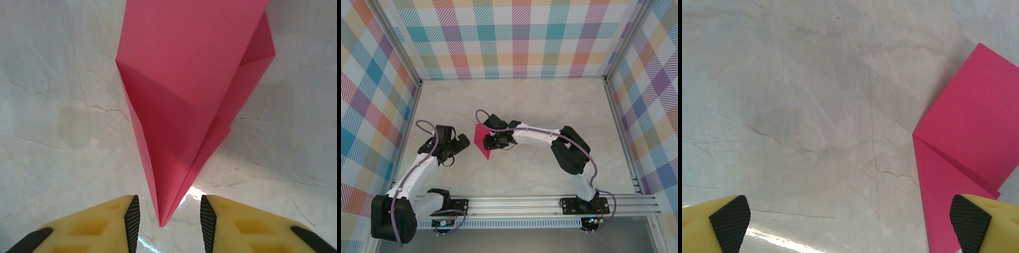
> How far ahead, along the approach direction, is the paper at column 966, row 137 from the gripper fingers?
9.2 cm
> What's the sideways correction so the jaws line up with the paper at column 966, row 137?
10.6 cm to the right
